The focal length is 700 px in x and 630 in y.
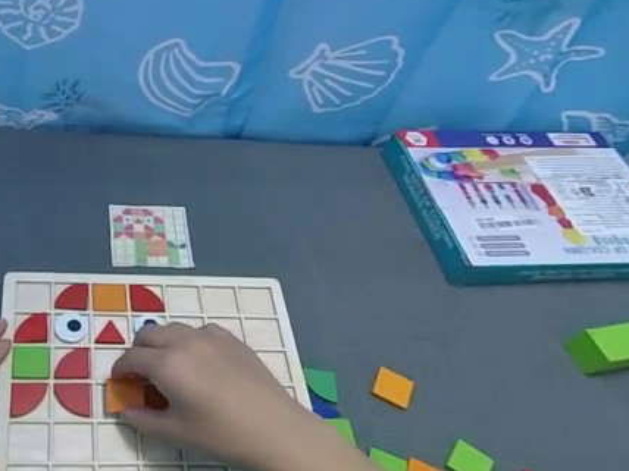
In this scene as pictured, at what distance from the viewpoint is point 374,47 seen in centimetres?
62.8

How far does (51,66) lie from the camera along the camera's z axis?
57.4 cm

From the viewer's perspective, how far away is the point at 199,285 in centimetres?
57.2

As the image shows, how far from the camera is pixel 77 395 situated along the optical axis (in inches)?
18.98

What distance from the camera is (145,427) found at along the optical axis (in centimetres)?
44.5

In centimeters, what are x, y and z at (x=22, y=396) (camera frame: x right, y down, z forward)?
(-19.7, 12.7, 46.8)

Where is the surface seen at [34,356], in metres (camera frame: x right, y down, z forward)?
(-0.196, 0.101, 0.485)

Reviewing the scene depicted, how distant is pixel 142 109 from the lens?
637mm

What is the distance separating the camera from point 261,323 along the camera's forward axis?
56.8 centimetres

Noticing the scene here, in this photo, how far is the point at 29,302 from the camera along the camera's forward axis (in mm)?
508

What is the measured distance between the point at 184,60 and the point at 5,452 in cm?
37.3

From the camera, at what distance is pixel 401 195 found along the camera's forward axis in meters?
0.709

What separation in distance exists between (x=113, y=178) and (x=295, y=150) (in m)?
0.191

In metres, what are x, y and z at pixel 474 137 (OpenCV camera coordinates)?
(0.150, -0.110, 0.760)
